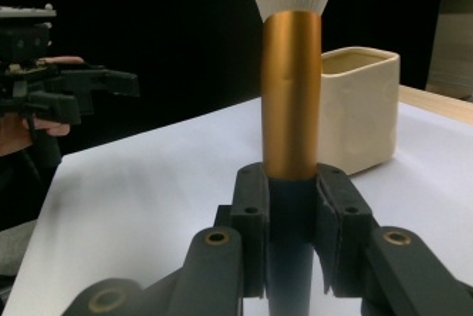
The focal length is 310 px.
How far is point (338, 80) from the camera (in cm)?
25.6
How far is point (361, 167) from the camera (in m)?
0.31
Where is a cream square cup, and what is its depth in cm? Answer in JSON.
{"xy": [360, 69], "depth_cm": 25.7}
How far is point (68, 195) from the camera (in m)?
0.39
